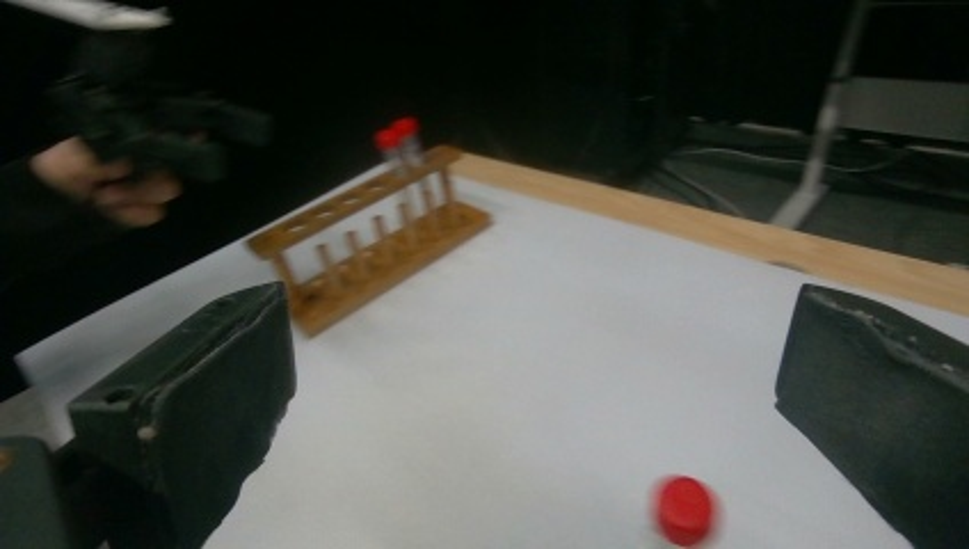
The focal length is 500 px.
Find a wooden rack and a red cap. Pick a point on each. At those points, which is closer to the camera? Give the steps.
Wooden rack: at (439, 223), depth: about 55.4 cm
Red cap: at (684, 497), depth: about 16.8 cm
Compare the depths: 16.8 < 55.4
Closer: red cap
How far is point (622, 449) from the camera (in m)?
0.33
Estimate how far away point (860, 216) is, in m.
1.52
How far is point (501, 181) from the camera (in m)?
0.70
